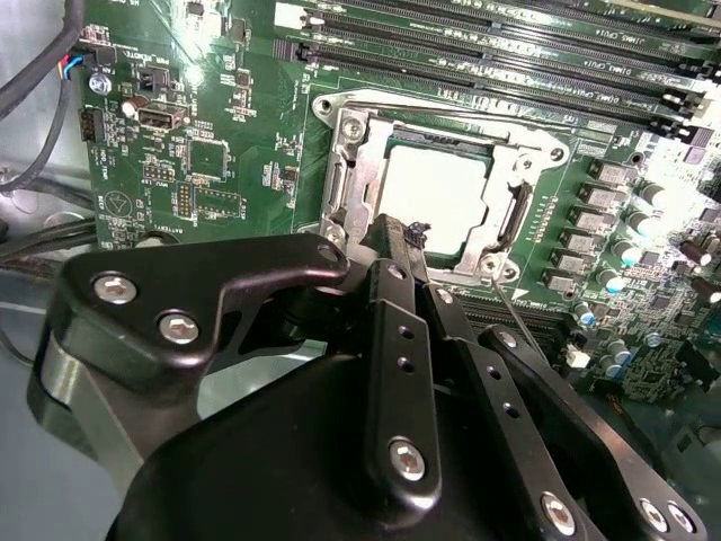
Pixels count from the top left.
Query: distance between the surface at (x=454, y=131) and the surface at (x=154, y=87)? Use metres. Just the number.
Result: 0.115
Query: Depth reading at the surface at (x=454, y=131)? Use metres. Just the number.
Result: 0.173
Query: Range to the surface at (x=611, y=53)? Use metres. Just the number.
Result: 0.157
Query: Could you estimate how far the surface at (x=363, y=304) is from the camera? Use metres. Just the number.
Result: 0.108
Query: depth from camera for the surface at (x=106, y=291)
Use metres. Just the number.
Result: 0.072
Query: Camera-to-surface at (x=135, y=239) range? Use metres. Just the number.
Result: 0.206
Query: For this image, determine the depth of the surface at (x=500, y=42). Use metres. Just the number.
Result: 0.157
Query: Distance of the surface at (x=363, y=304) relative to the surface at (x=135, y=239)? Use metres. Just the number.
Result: 0.145
